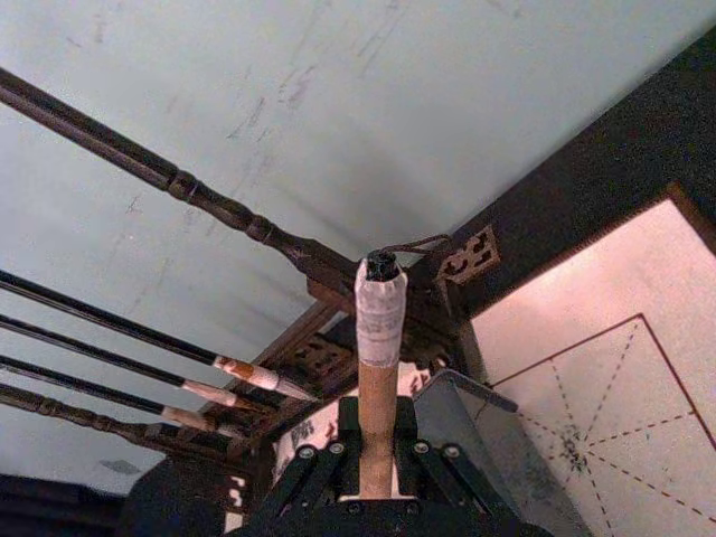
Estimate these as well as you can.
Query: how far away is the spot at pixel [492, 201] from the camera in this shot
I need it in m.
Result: 0.341 m or so.
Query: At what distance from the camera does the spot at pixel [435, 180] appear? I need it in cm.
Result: It's about 33.5 cm away.
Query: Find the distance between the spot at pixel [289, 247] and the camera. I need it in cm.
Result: Maybe 22.4 cm.
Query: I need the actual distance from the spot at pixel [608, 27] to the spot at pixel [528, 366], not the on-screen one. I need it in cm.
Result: I get 20.4 cm.
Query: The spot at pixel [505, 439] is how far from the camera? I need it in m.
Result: 0.204 m from the camera.
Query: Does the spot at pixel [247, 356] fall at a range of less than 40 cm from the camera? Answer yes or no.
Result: No
